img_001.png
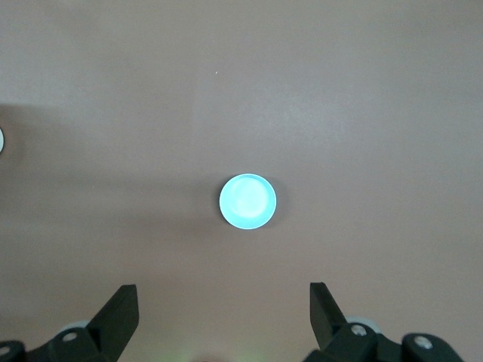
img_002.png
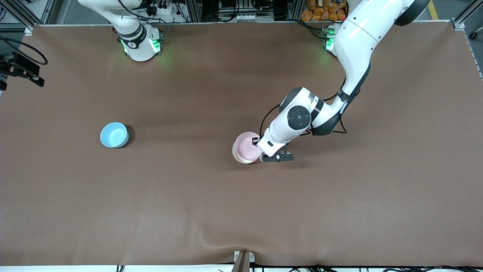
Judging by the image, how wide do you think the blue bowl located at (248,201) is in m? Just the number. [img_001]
0.124
